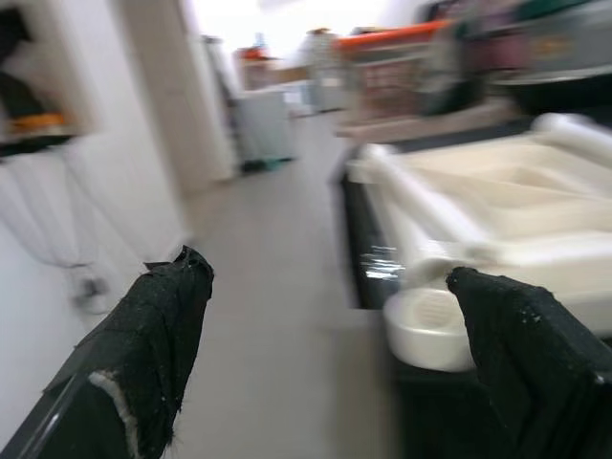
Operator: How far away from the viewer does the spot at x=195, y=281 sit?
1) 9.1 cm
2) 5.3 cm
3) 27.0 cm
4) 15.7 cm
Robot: 1)
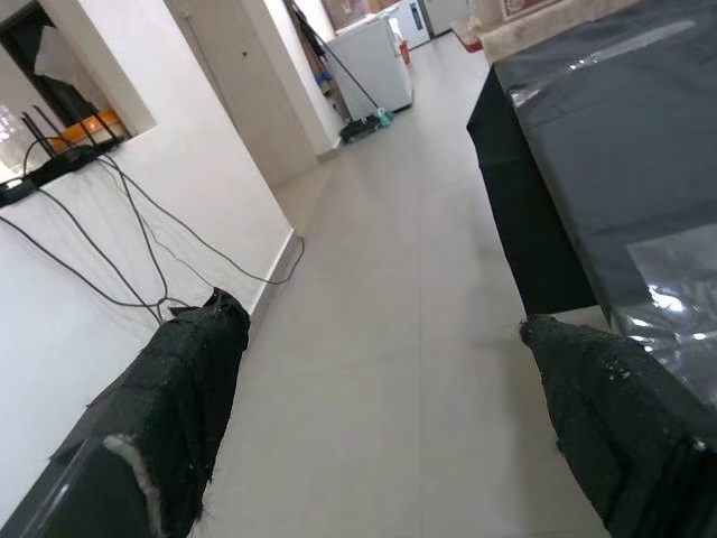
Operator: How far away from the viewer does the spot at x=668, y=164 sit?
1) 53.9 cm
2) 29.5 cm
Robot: 2)
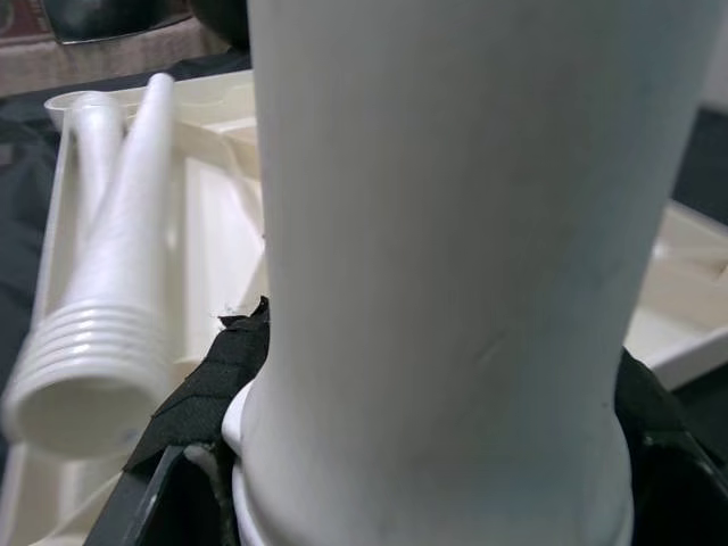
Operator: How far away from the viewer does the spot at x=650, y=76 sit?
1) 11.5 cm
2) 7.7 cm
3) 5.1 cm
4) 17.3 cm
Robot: 3)
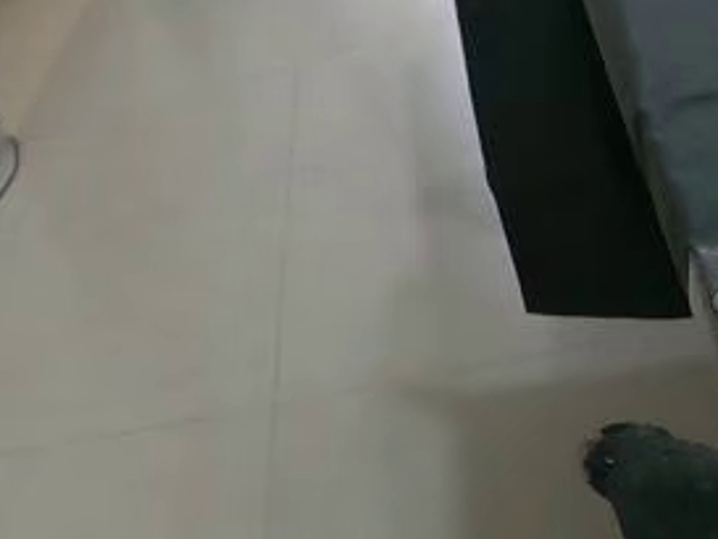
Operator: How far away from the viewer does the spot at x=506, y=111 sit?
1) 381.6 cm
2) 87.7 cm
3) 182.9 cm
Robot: 2)
